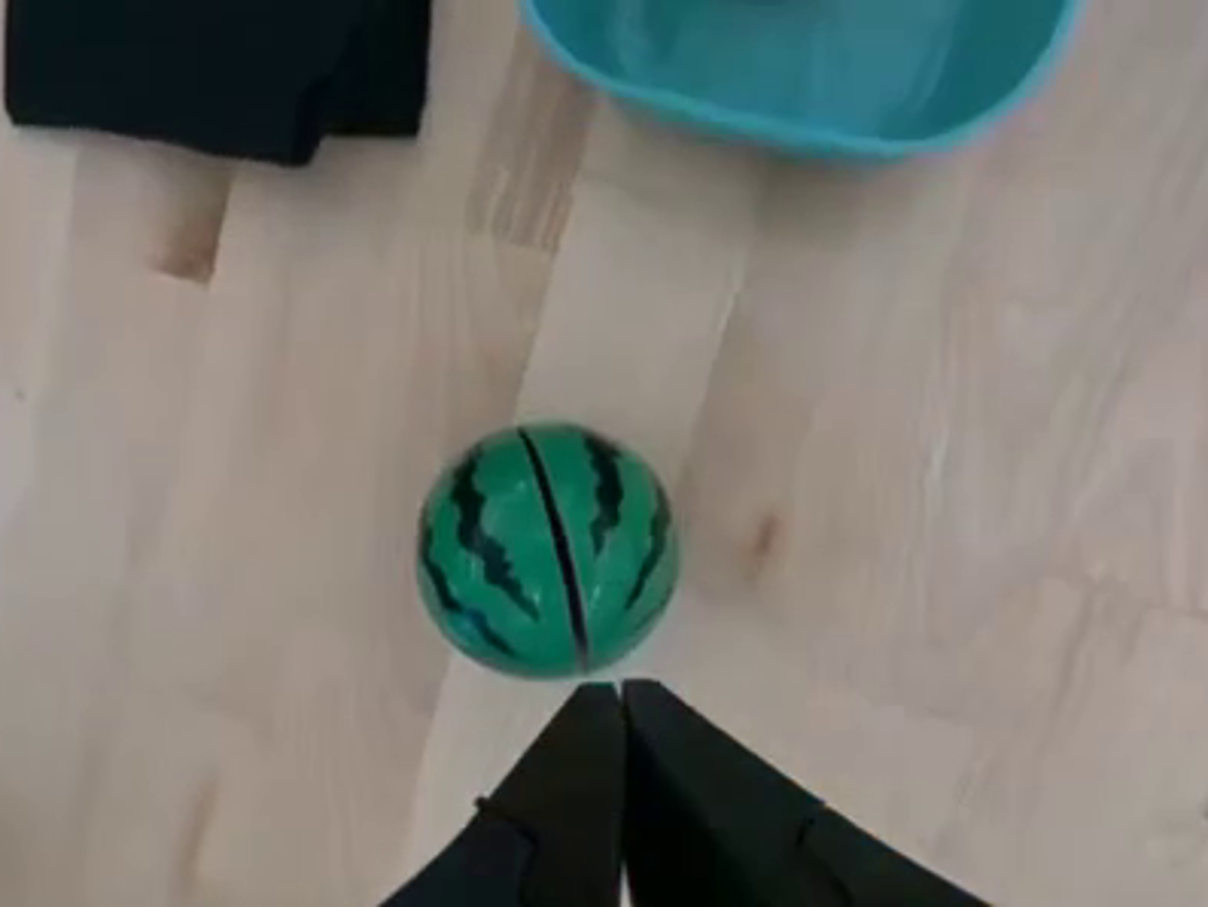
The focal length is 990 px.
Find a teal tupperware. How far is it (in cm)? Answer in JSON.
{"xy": [823, 77], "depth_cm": 23.3}
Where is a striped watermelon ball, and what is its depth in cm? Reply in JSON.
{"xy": [546, 515], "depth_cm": 21.1}
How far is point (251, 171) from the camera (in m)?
0.269
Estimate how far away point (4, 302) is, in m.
0.292
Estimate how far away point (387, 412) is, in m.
0.272
